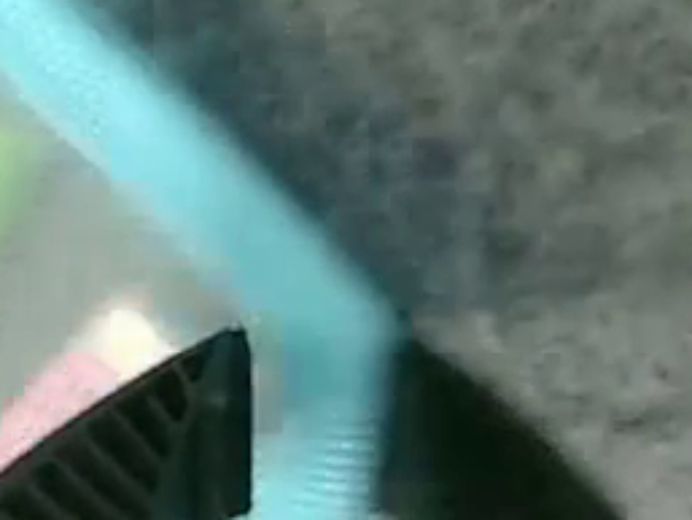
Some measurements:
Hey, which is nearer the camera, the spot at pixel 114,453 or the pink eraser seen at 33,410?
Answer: Should be the spot at pixel 114,453.
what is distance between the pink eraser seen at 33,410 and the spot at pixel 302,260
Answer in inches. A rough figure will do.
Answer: About 2 in.
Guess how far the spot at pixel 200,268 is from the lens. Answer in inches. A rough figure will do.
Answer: I'd say 5 in.
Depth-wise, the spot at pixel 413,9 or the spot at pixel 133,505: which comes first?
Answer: The spot at pixel 133,505 is closer.
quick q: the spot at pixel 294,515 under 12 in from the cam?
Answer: Yes
